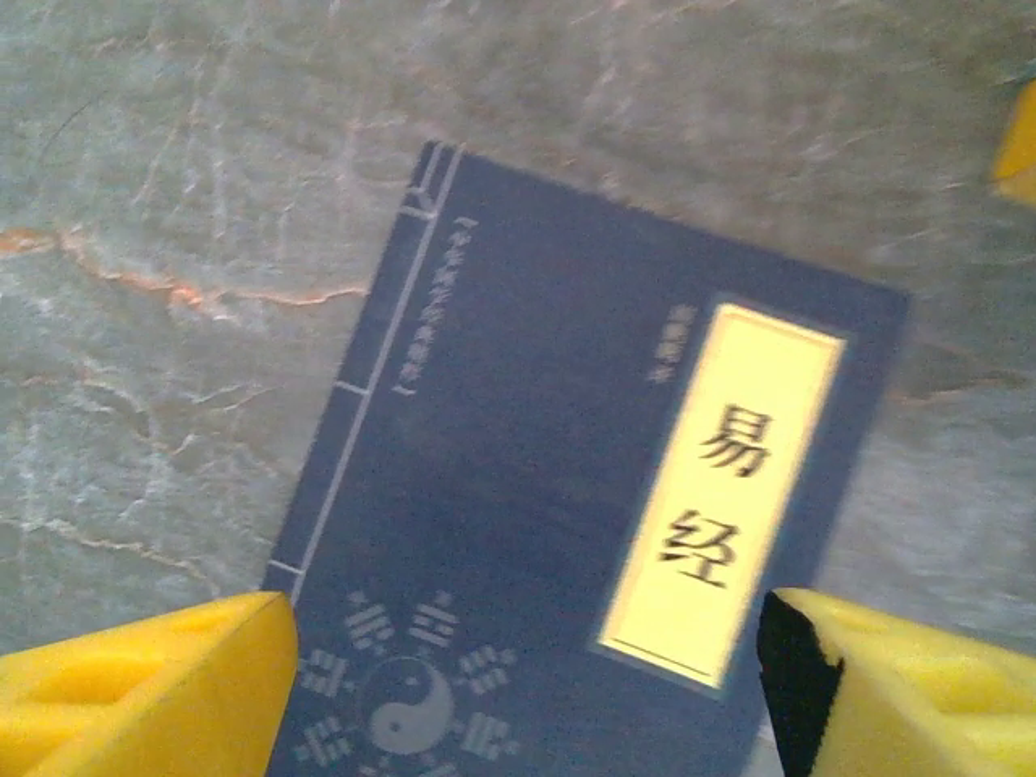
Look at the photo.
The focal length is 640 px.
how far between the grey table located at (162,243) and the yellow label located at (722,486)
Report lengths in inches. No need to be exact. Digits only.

7

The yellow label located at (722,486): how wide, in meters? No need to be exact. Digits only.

0.03

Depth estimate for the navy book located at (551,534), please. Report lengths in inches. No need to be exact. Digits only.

7

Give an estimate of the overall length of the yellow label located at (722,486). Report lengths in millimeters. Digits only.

97

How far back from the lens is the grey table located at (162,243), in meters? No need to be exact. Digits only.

0.18

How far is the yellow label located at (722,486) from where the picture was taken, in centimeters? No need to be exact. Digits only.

17

